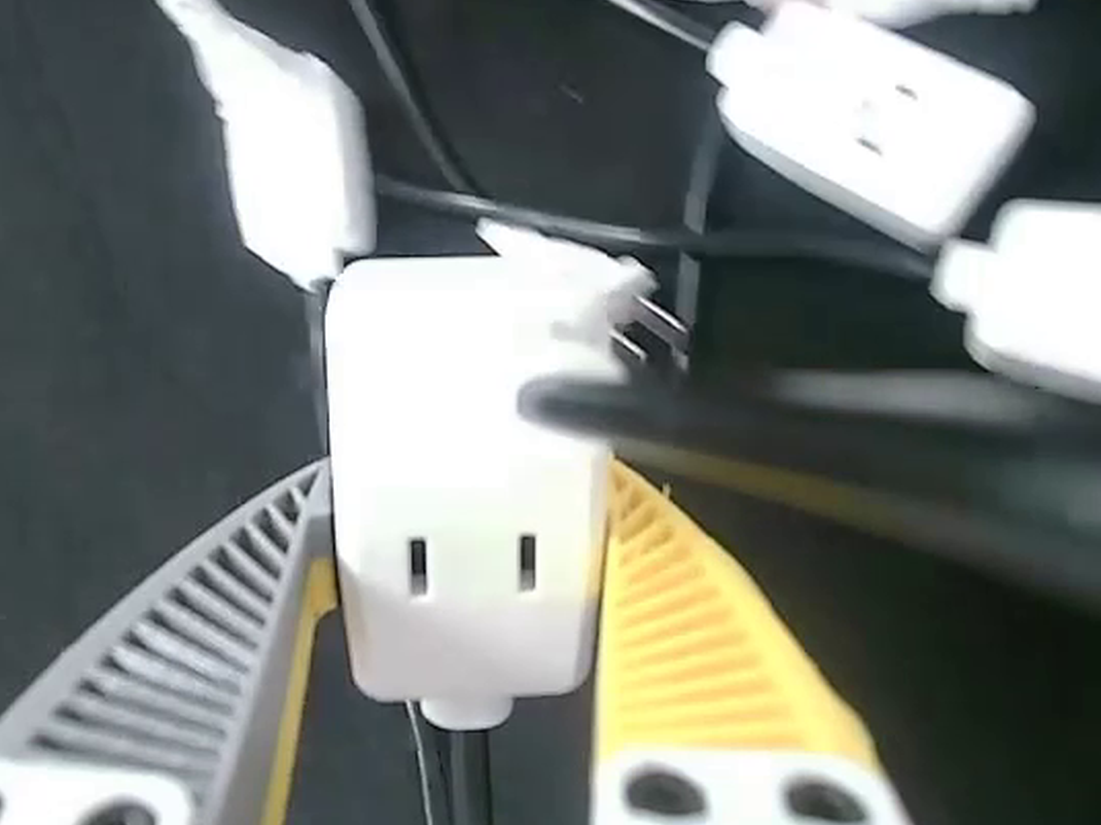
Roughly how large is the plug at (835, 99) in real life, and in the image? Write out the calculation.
True span ≈ 7.2 cm
Endpoints: (718, 36), (990, 182)
Span in the image = √((990 − 718)² + (182 − 36)²) = 309 px
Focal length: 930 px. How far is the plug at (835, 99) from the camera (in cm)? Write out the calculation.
Depth = focal length × true span / span in the image = 930 × 7.2 / 309 = 21.7 cm
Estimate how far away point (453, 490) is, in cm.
11.6
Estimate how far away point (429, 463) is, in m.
0.115
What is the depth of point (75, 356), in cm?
30.3
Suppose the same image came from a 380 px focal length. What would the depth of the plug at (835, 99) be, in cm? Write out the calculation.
Depth = focal length × true span / span in the image = 380 × 7.2 / 309 = 8.9 cm
